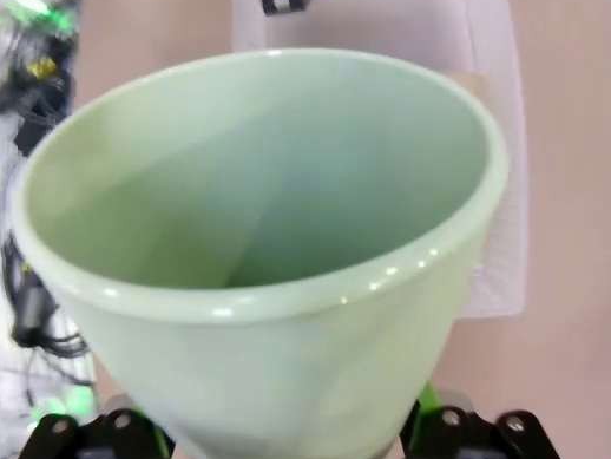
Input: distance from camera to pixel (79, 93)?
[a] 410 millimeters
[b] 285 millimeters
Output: a
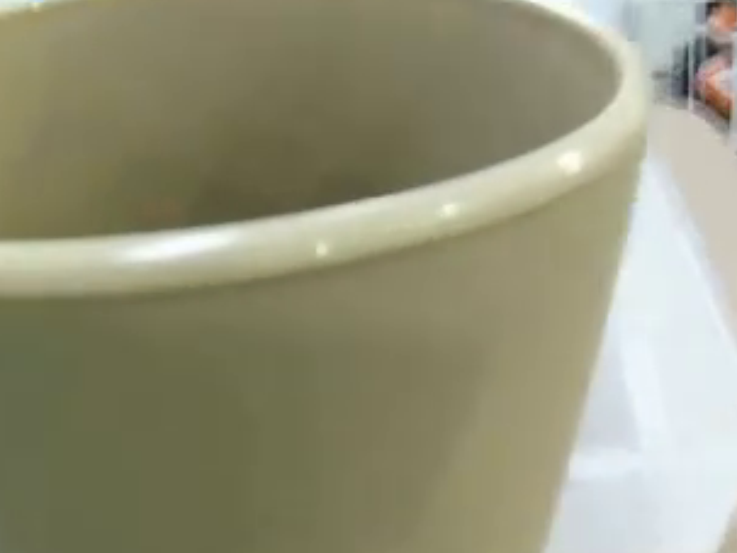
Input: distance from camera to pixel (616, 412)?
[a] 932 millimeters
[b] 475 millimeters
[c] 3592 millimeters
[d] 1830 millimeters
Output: b
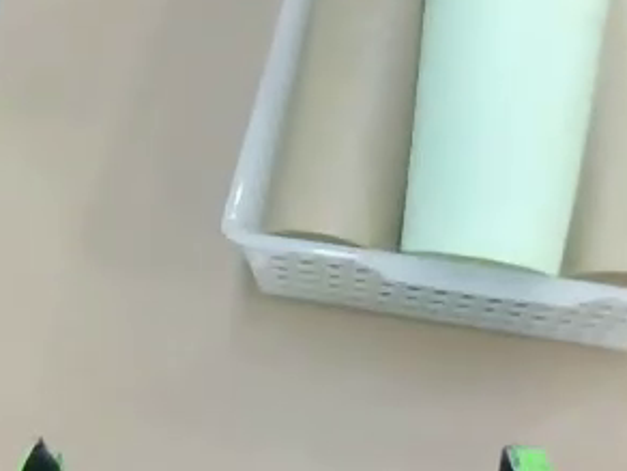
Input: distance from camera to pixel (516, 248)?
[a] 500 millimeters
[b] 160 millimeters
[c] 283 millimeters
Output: c
